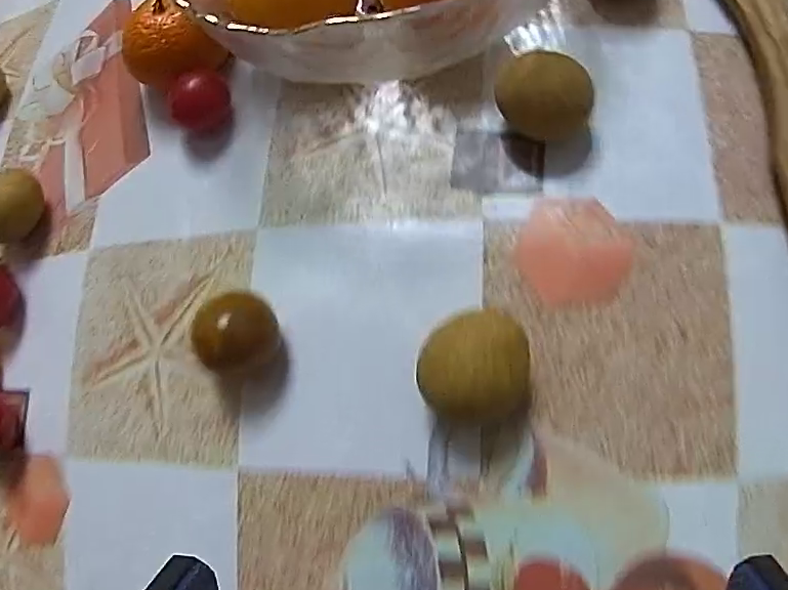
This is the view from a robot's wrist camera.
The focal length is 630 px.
Seen from the camera, in which direction would pushing the dark yellow tomato seen at (235,329) sideways never bring it nearer to the green-brown fruit seen at (474,366): right or left? Left.
Suppose the photo fades out column by column, beginning on the right. Is the dark yellow tomato seen at (235,329) gone before the middle of the picture? No.
